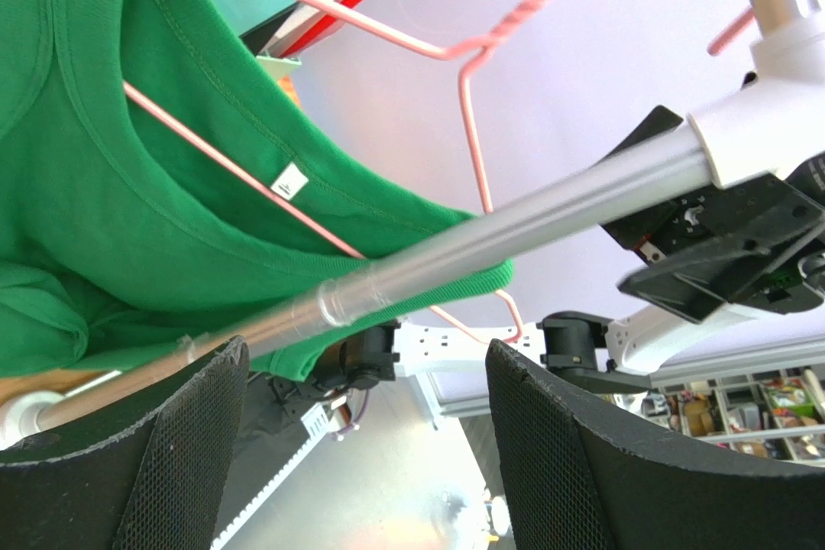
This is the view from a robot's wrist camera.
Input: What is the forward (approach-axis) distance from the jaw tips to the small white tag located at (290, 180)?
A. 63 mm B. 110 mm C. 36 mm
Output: B
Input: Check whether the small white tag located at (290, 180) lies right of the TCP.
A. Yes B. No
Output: B
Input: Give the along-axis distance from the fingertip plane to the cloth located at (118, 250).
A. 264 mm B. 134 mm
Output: B
